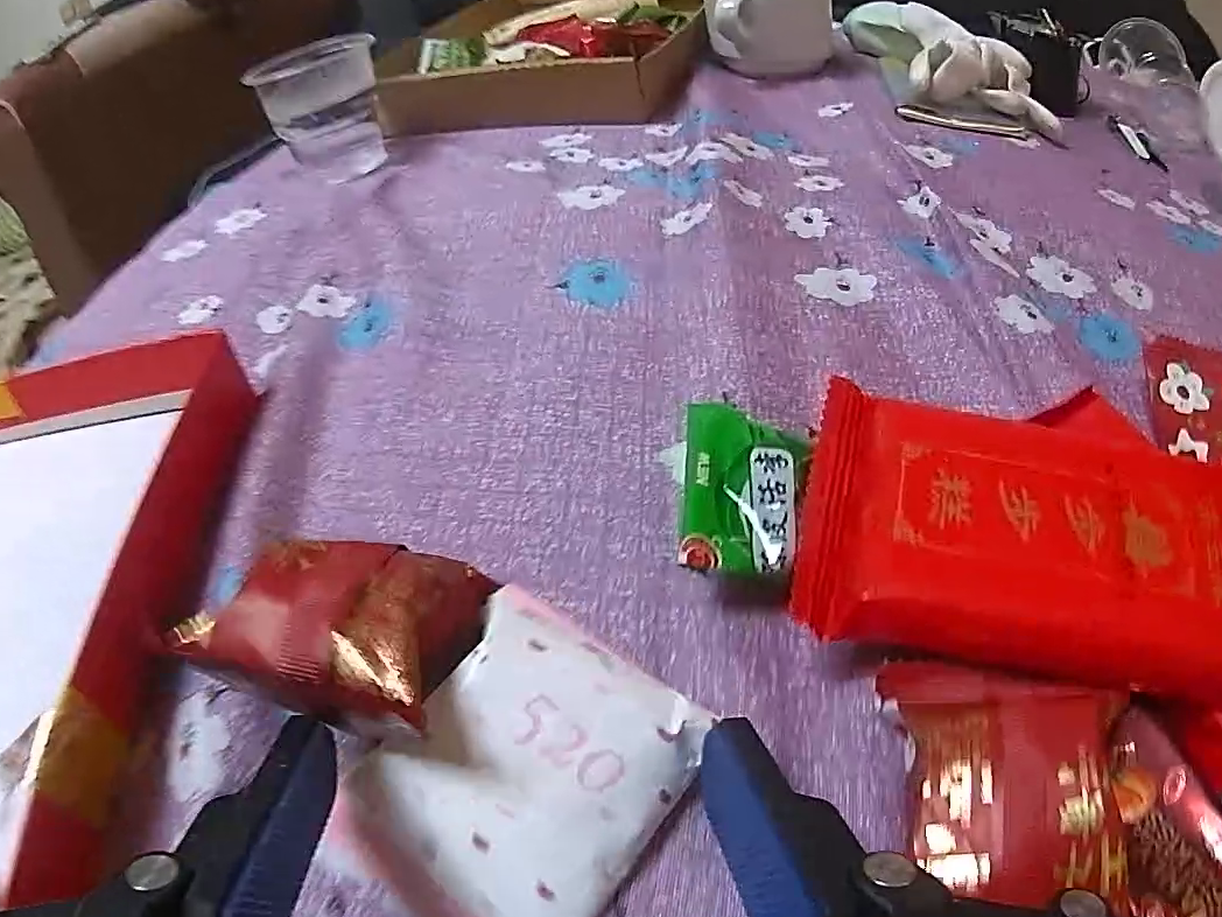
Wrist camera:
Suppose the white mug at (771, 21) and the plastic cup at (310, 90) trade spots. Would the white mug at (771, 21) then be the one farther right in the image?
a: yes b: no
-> b
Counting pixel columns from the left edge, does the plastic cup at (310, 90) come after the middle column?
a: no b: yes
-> a
